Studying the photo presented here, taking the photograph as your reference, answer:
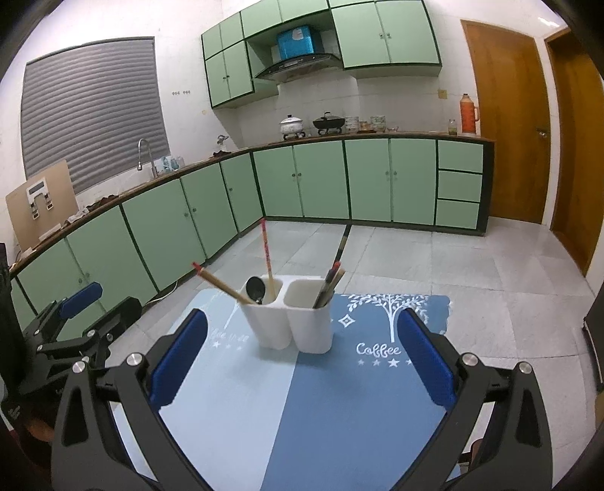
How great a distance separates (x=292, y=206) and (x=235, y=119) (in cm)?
145.4

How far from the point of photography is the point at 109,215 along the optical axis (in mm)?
1043

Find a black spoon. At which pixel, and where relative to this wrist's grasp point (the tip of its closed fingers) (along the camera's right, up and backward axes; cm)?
[256, 289], offset (-8.4, -3.8, -27.0)

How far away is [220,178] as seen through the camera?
5.983 ft

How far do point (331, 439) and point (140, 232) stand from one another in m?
1.548

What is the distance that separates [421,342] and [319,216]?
2.096 meters

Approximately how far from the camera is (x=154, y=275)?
137.8 cm

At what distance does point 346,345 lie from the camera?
390mm

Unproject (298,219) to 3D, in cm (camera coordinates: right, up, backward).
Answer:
(-4.7, 27.0, -228.6)

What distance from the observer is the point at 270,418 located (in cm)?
28.0

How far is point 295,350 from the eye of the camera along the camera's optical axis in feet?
1.303

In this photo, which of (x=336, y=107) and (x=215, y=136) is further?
(x=215, y=136)

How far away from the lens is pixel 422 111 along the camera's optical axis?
166.9 cm

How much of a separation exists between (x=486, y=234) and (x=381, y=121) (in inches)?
50.72

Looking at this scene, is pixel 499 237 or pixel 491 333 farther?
pixel 499 237

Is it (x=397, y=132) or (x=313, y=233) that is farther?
(x=313, y=233)

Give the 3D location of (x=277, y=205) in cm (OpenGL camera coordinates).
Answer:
(-25.8, 41.7, -230.8)

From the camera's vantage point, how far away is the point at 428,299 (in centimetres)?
45.1
